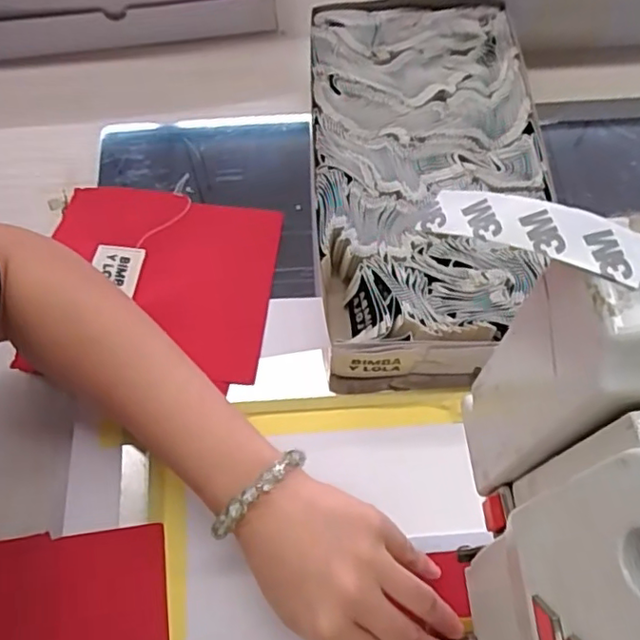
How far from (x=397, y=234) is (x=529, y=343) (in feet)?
0.772

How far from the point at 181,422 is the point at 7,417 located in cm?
17.1

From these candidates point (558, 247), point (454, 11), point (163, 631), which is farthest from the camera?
point (454, 11)

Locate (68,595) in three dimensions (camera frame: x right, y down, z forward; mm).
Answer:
(-153, 169, 337)

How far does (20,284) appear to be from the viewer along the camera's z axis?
0.318 m

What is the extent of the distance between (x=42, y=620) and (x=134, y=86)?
449mm

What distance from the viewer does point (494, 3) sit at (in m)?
0.511

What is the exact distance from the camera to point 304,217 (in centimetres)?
45.5

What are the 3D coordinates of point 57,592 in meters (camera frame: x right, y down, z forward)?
(-0.161, 0.167, 0.338)

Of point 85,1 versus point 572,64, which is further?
point 572,64

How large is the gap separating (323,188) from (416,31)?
17.6 cm

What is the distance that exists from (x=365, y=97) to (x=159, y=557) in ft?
1.178

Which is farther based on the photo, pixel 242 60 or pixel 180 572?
pixel 242 60

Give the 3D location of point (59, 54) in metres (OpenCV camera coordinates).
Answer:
(-0.234, -0.234, 0.550)

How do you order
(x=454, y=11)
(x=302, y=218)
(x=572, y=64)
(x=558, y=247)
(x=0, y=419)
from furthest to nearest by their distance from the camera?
(x=572, y=64), (x=454, y=11), (x=302, y=218), (x=0, y=419), (x=558, y=247)

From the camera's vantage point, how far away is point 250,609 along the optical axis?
32.4cm

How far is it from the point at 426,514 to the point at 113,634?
20.1cm

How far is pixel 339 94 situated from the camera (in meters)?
0.466

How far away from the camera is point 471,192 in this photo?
42.1 cm

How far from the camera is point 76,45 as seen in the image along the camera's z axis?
0.547 metres

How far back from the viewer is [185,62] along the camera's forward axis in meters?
0.561

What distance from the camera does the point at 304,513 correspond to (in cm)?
28.8

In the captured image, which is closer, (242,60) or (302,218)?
(302,218)
